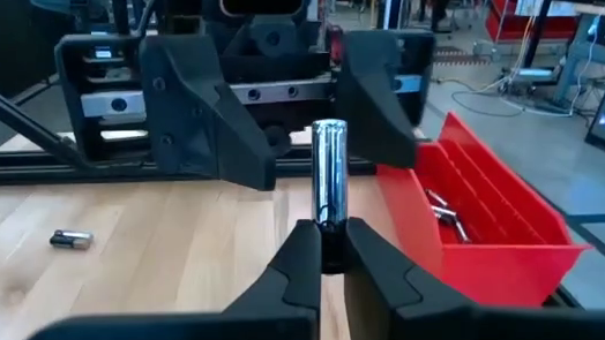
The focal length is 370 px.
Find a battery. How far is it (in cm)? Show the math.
Position in the image: (69, 240)
Edges: (51, 238), (91, 242)
Size in the image = sqrt((91 - 51)^2 + (242 - 238)^2) = 40 px
Real size ≈ 4.3 cm
Distance = focal length * real size / size in the image = 370 * 4.3 / 40 = 39.8 cm
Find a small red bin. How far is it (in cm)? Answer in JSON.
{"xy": [506, 269], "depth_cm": 27.2}
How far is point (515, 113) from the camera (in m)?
2.941
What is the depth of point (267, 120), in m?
0.194
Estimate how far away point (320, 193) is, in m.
0.100
